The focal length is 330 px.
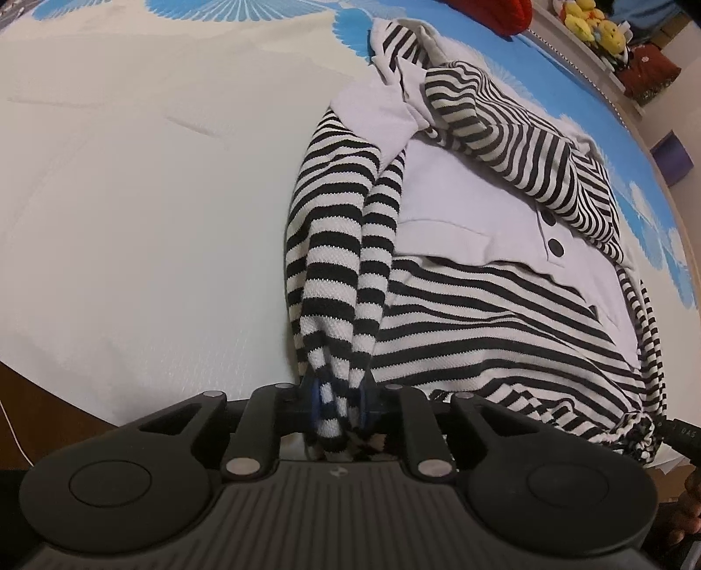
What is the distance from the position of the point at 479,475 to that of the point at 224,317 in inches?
5.91

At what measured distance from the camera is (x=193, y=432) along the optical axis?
6.9 centimetres

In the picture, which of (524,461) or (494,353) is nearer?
(524,461)

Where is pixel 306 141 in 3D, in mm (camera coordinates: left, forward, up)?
(27, 231, 116)

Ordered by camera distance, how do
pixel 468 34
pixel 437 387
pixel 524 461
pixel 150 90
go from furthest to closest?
pixel 468 34 → pixel 150 90 → pixel 437 387 → pixel 524 461

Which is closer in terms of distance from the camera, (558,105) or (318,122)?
(318,122)

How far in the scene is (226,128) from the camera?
0.212 metres

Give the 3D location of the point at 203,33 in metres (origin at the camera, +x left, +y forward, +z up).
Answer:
(0.153, 0.248, 0.286)

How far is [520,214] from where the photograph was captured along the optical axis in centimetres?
27.5

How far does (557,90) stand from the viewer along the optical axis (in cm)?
57.1

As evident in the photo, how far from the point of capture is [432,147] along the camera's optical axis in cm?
27.5

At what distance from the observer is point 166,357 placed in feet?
0.503

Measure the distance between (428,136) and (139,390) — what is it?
0.997ft

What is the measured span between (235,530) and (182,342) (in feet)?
0.447

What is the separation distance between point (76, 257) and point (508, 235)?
32.7cm

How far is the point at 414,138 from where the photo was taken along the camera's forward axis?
272 millimetres

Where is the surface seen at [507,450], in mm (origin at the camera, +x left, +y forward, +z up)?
(-37, 61, -36)

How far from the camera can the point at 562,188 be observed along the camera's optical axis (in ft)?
0.877

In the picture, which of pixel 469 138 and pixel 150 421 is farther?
pixel 469 138

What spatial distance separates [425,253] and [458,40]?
538 mm

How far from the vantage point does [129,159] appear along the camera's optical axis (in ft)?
0.590

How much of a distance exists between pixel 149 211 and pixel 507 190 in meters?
0.308

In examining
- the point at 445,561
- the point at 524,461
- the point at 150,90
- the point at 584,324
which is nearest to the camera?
the point at 445,561
